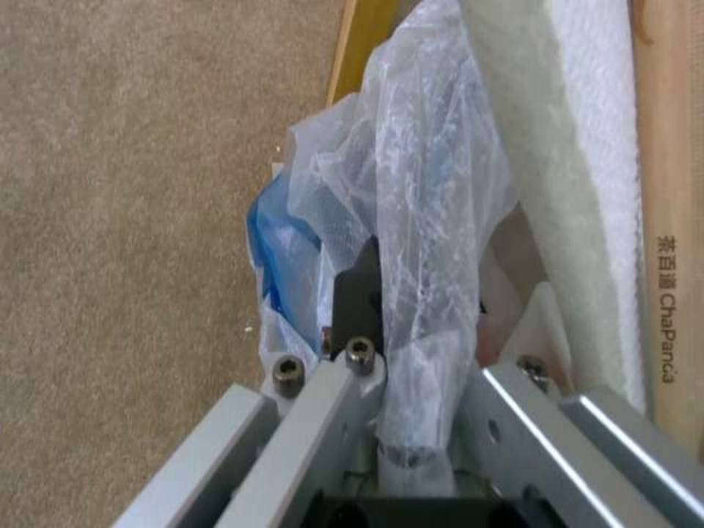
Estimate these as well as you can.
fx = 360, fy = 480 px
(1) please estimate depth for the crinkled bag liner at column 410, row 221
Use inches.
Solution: That's 4.0 in.
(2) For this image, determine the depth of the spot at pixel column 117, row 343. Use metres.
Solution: I'd say 0.379 m.
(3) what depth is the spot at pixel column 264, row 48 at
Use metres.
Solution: Depth: 0.550 m.
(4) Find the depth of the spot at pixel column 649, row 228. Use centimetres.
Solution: Approximately 9.4 cm.
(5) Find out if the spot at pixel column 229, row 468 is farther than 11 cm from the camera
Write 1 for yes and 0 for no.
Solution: 0
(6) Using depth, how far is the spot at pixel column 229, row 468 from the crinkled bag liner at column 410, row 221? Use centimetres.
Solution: Just about 6.4 cm.
